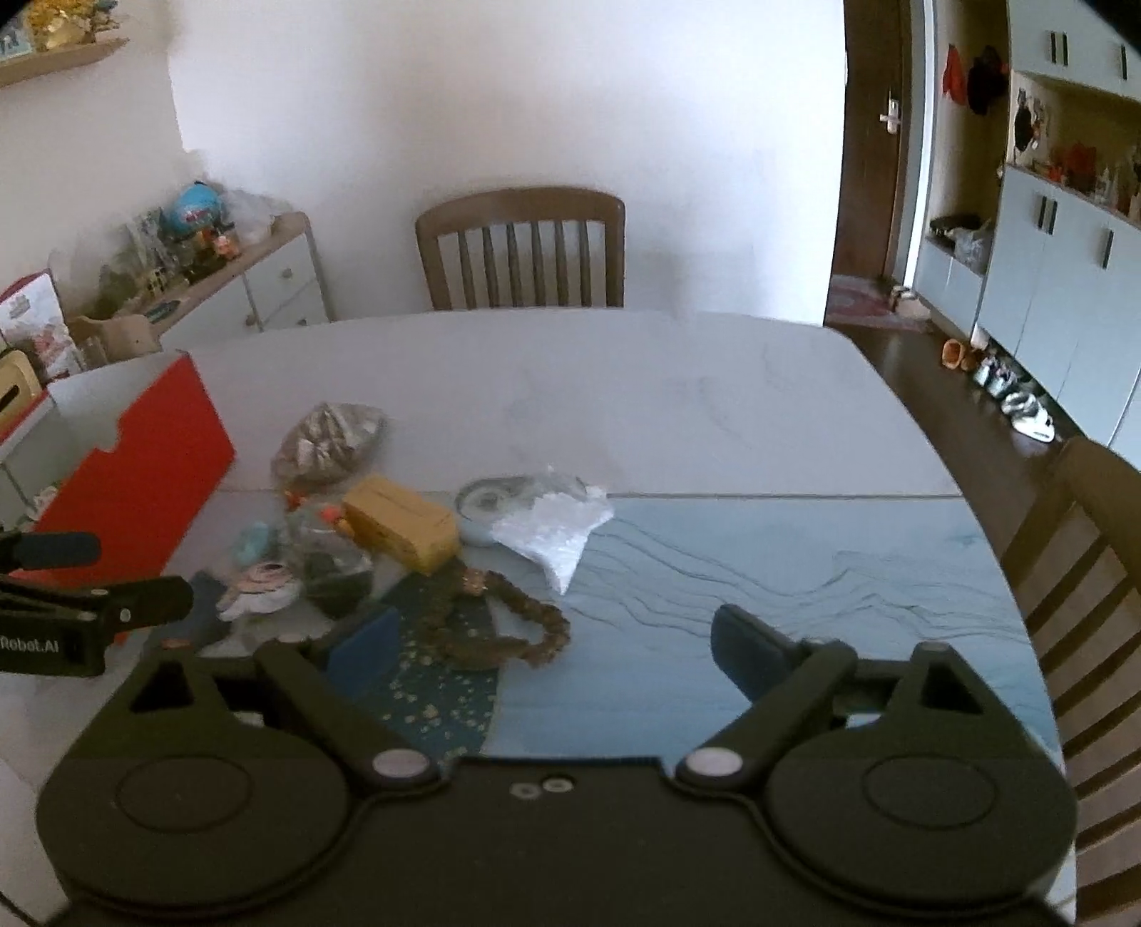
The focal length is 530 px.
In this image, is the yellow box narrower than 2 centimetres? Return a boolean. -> False
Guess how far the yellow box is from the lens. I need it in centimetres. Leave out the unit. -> 28.7
